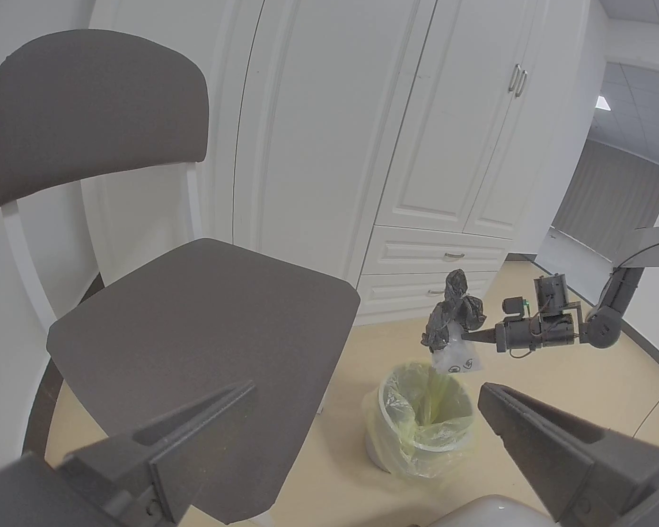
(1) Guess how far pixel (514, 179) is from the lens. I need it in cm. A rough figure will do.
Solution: 79cm
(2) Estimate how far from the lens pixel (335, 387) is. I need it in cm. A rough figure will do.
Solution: 72cm
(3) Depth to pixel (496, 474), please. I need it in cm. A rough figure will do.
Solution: 46cm
